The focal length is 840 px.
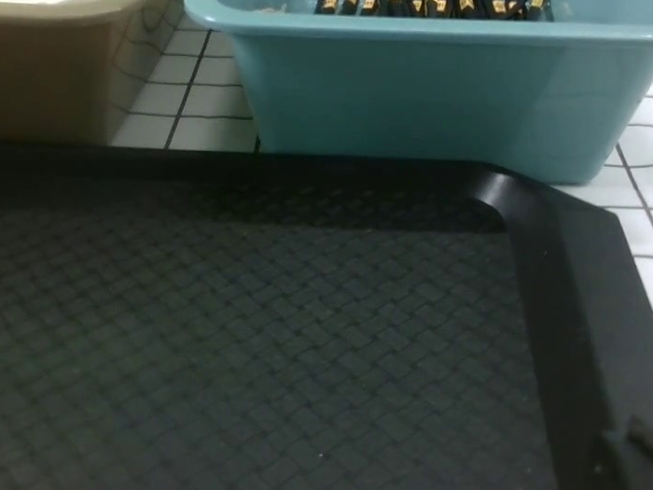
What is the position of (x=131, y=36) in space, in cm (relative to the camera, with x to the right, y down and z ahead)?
(-9.8, -10.5, 43.4)

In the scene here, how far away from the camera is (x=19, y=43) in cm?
38.3

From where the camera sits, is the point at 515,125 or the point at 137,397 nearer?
the point at 137,397

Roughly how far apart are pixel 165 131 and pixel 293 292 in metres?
0.161

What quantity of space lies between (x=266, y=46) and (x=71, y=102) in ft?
0.354

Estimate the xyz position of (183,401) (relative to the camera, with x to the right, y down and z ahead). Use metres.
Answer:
(-0.052, 0.057, 0.305)

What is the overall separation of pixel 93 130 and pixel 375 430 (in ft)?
0.756

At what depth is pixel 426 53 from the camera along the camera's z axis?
0.367 meters

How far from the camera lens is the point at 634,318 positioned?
30.0 centimetres

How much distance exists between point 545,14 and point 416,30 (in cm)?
23.8

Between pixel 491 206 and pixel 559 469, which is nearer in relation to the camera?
pixel 559 469

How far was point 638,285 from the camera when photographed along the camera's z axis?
12.49 inches

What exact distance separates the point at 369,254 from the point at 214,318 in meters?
0.077

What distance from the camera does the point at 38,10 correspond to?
0.366 m

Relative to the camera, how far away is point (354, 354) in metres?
0.324

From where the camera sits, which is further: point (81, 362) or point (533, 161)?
point (533, 161)

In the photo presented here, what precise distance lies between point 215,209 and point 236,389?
0.118 metres

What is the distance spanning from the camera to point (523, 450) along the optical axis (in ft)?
0.943

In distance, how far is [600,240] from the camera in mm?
343

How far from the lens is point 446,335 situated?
0.333 meters

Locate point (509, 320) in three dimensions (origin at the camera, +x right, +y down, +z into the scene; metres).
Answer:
(0.074, 0.031, 0.341)
